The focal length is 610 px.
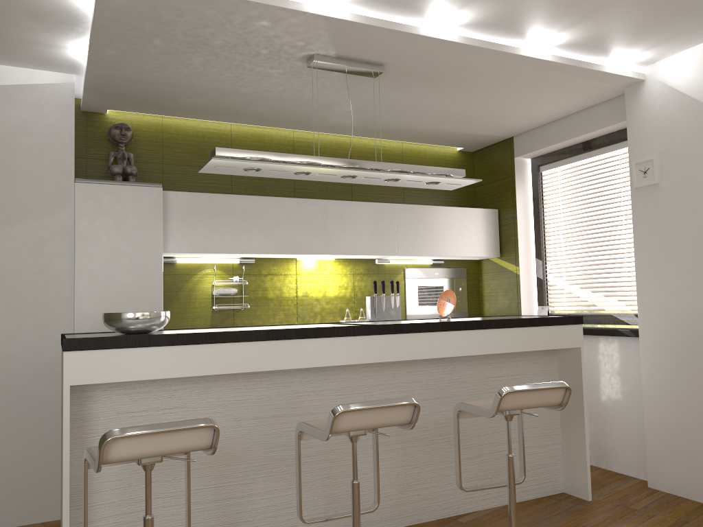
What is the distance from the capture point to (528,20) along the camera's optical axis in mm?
3305

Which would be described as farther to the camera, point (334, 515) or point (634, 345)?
point (634, 345)

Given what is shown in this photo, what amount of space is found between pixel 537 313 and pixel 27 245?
380cm

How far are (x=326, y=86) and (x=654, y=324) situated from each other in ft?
8.62

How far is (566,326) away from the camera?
3.76 m

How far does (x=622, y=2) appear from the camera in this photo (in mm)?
3125

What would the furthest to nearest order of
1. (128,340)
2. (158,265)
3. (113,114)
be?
(113,114), (158,265), (128,340)

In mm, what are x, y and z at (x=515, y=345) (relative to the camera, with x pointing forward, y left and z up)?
(3569, -960, -481)

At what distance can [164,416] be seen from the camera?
2876 millimetres

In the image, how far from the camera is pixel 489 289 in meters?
5.61

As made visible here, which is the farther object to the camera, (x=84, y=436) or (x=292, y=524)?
(x=292, y=524)

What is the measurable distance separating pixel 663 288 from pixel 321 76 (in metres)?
2.55

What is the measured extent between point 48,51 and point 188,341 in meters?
2.03

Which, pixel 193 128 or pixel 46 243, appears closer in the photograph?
pixel 46 243

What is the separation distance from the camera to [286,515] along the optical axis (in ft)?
10.2

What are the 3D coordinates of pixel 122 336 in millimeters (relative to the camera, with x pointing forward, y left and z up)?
(2623, 986, -315)

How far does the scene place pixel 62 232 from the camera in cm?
378

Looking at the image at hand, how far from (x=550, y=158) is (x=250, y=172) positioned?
9.44 ft

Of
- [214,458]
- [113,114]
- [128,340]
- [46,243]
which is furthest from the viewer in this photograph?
[113,114]

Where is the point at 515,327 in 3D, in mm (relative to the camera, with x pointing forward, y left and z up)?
(3571, -960, -377)

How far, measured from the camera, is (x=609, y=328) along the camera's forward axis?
4484 millimetres

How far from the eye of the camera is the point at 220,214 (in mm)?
4364

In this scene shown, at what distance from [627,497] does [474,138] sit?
10.0 feet
